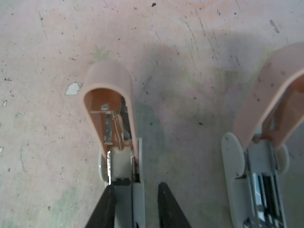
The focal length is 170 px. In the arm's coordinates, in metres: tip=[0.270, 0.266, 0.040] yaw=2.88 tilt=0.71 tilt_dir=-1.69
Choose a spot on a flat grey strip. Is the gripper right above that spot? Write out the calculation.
Flat grey strip: pixel (124, 208)
Spot straight below the gripper: (134, 188)
Gap right in the image: about -0.006 m
Gap up in the image: about -0.010 m
Image right, in the arm's axes = (cos(yaw), sin(yaw)) = (cos(2.88), sin(2.88)) = (-0.966, 0.259)
Image up, in the arm's axes = (-sin(yaw), cos(yaw)) = (-0.259, -0.966)
Move = gap right * image right + gap up * image up = -0.006 * (-0.966, 0.259) + (-0.010) * (-0.259, -0.966) = (0.008, 0.008) m
Goal = tip + move = (0.270, 0.266) + (0.008, 0.008) = (0.278, 0.274) m
Length of the move = sqrt(0.008^2 + 0.008^2) = 0.011 m
Lined up (within 0.02 m)? 0.011 < 0.02, so yes
